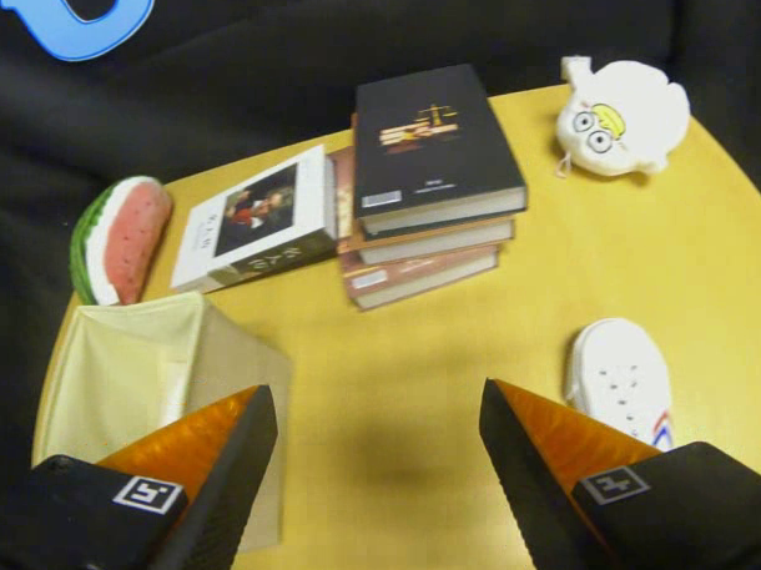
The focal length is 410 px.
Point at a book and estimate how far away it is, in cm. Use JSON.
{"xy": [436, 164], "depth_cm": 41.0}
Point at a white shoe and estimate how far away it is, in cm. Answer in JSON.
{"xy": [619, 386], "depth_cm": 27.7}
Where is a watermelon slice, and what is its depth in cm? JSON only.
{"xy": [120, 226], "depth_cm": 56.7}
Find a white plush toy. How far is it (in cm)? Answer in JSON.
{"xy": [624, 117], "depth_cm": 41.6}
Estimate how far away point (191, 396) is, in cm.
26.0
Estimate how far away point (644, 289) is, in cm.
36.7
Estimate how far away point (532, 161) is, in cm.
54.9
